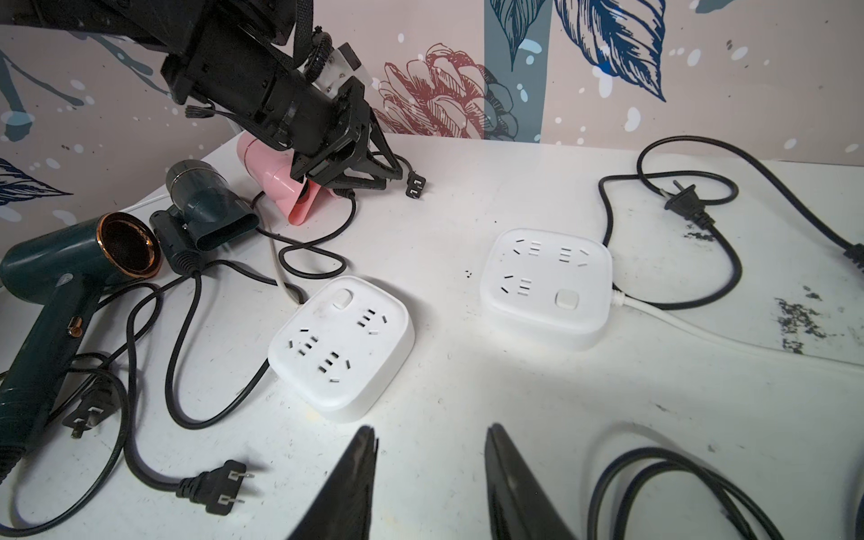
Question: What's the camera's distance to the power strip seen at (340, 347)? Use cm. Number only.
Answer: 24

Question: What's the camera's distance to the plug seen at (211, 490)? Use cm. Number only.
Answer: 20

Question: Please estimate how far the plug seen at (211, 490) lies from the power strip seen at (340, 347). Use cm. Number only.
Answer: 11

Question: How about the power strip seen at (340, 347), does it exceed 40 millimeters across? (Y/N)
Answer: Y.

